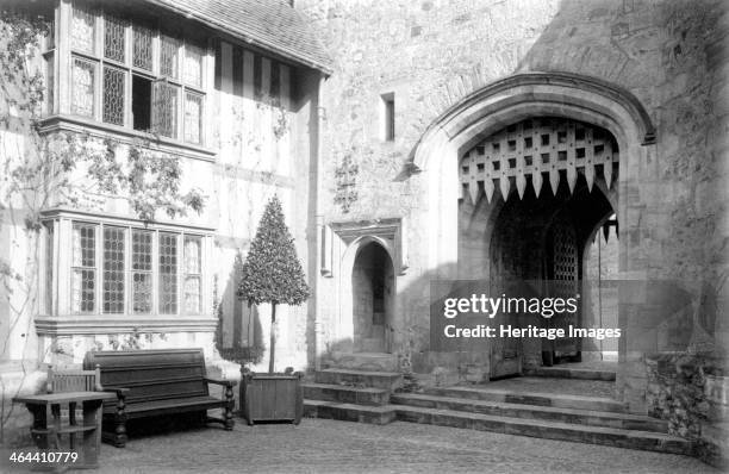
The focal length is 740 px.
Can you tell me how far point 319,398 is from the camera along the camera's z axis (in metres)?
10.3

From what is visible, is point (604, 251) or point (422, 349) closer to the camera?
point (422, 349)

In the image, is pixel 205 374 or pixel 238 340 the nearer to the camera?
pixel 205 374

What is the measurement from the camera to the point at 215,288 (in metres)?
10.3

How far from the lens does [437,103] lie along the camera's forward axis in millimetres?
10492

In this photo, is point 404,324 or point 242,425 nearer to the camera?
point 242,425

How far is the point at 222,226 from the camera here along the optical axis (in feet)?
34.5

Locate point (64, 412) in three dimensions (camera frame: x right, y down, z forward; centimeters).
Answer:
(-326, 191, 807)

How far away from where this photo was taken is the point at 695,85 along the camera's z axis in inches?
322

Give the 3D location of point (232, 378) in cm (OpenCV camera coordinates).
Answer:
(-186, 199, 1048)

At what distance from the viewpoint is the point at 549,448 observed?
25.5 feet

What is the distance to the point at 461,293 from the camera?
35.1 feet

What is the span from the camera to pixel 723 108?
7332 millimetres

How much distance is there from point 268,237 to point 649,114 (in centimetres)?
496

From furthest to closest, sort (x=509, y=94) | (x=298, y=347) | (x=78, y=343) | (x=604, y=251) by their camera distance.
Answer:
(x=604, y=251), (x=298, y=347), (x=509, y=94), (x=78, y=343)

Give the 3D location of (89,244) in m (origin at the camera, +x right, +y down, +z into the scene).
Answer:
(-3.13, 0.09, 8.46)

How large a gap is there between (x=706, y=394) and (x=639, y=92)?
3.62 metres

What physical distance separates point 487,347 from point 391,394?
1921 mm

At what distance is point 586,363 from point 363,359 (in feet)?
15.9

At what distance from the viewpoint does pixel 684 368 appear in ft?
24.6

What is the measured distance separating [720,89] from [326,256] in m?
5.95

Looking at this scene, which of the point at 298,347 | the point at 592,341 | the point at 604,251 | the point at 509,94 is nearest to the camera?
the point at 509,94

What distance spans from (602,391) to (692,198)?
3229 mm
